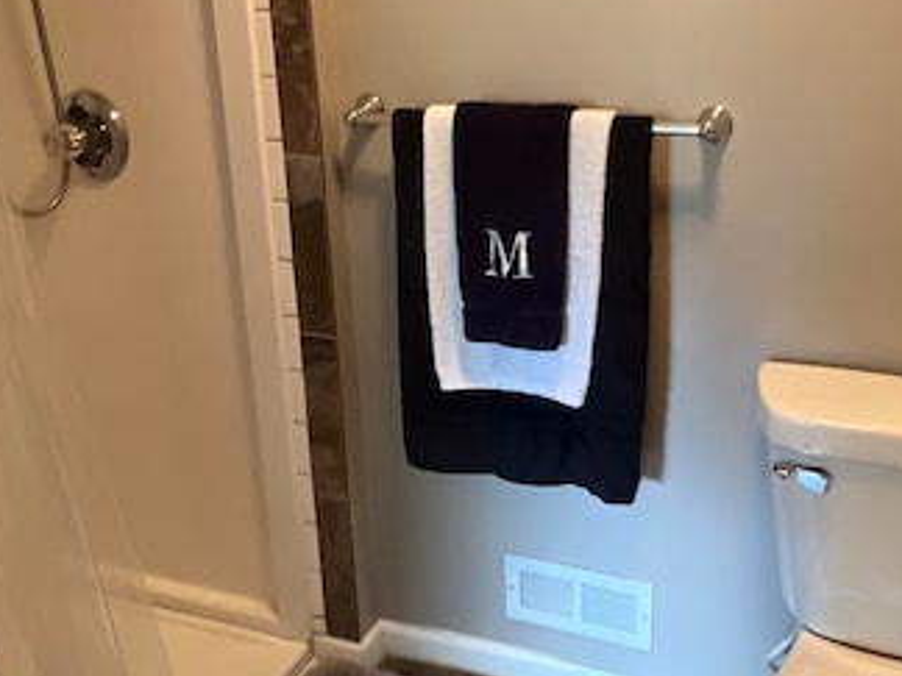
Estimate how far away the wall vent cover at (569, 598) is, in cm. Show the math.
Endpoints: (503, 586), (653, 620)
Physical span ≈ 28.1 cm
Span in the image = √((653 - 503)² + (620 - 586)²) = 154 px
Focal length ≈ 1010 px
Distance = focal length × physical span / span in the image = 1010 × 28.1 / 154 = 184.3 cm
